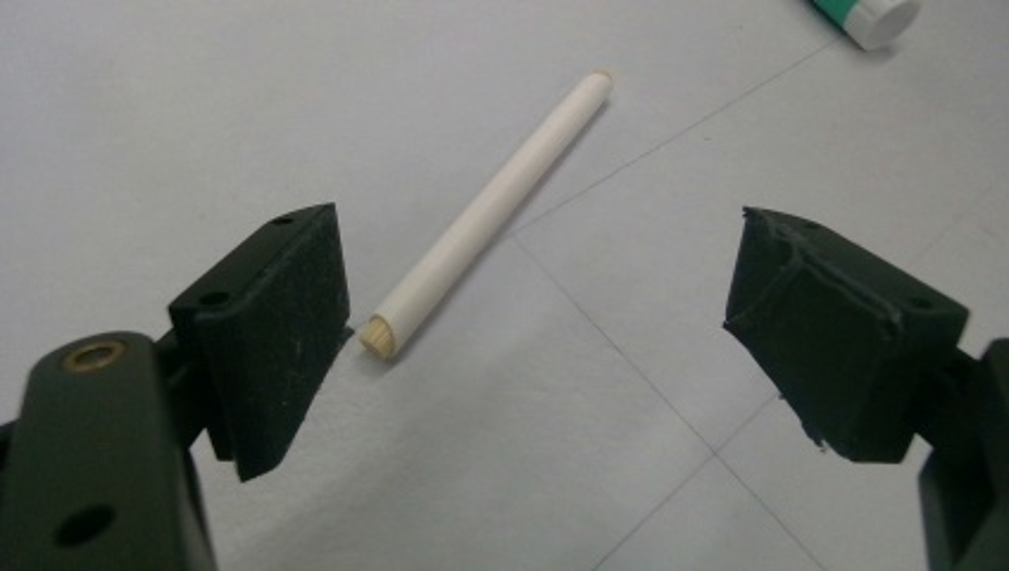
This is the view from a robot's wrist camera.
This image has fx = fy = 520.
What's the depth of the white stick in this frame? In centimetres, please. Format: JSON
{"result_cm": 16.9}
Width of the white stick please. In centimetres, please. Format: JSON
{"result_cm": 1.3}
